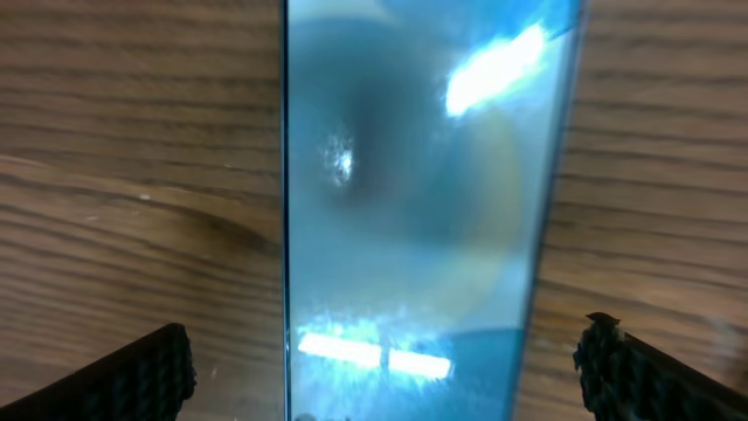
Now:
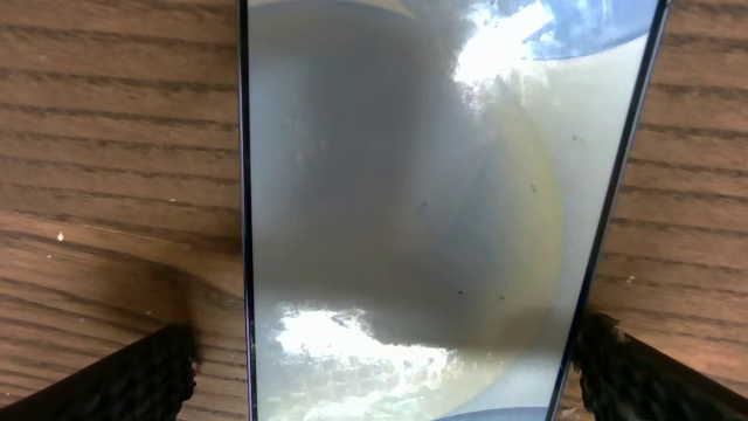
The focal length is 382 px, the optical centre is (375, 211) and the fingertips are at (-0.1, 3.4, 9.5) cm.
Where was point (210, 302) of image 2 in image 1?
[254, 247]
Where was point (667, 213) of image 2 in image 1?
[605, 169]
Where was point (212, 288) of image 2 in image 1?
[255, 236]
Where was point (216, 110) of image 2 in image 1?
[263, 99]
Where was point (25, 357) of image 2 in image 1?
[112, 295]
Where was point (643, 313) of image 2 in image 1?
[596, 254]
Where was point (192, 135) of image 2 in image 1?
[244, 117]
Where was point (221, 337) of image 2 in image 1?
[261, 278]
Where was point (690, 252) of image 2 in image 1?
[626, 201]
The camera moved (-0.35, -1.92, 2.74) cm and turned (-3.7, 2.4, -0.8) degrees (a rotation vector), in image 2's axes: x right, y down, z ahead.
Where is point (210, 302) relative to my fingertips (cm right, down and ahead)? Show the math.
Same point in image 1: (254, 247)
Lens distortion: small
With the camera's turn undone = (254, 247) rotated by (3.7, -2.4, 0.8) degrees = (236, 221)
Shift in y = 221 − 302 = -81 px
Pixels from centre = 221 − 211 = 10 px
Depth = (focal length × move down − pixels from centre × move ahead) ÷ shift = (382 × (-1.92) − 10 × 2.74) ÷ (-81) = (-733.44 − 27.4) ÷ (-81) = -760.84 ÷ (-81) = 9.4 cm
Right of the camera = (x − centre x) × depth ÷ focal length = (210 − 375) × 9.4 ÷ 382 = -4.1 cm
Down from the camera = (y − centre y) × depth ÷ focal length = (302 − 211) × 9.4 ÷ 382 = 2.2 cm
From the fingertips = (right, down, depth) − fingertips = (-4.1, 2.2, 9.4) − (-0.1, 3.4, 9.5) = (-4.0, -1.2, -0.1) cm
Between the fingers? maybe
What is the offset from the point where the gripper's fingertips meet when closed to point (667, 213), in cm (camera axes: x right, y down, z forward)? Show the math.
Same point in image 1: (605, 169)
Lens distortion: small
With the camera's turn undone = (605, 169) rotated by (3.7, -2.4, 0.8) degrees = (586, 148)
Shift in x = 586 − 667 = -81 px
Pixels from centre = 586 − 375 = 211 px
Depth = (focal length × move right − pixels from centre × move ahead) ÷ shift = (382 × (-0.35) − 211 × 2.74) ÷ (-81) = (-133.7 − 578.14) ÷ (-81) = -711.84 ÷ (-81) = 8.8 cm
Right of the camera = (x − centre x) × depth ÷ focal length = (667 − 375) × 8.8 ÷ 382 = 6.7 cm
Down from the camera = (y − centre y) × depth ÷ focal length = (213 − 211) × 8.8 ÷ 382 = 0.0 cm
From the fingertips = (right, down, depth) − fingertips = (6.7, 0.0, 8.8) − (-0.1, 3.4, 9.5) = (6.8, -3.4, -0.7) cm
Between the fingers? no
